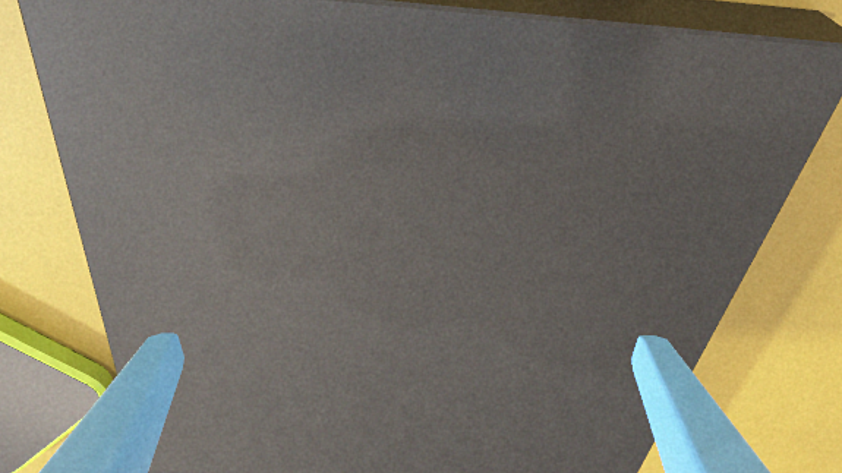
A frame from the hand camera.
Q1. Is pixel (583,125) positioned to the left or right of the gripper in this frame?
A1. right

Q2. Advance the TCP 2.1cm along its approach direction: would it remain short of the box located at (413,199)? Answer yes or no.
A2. yes

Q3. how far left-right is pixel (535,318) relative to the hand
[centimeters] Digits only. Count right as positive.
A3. 3.3

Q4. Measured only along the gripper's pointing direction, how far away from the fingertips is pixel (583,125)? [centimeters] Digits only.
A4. 4.5

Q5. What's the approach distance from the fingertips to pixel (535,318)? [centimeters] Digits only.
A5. 4.5

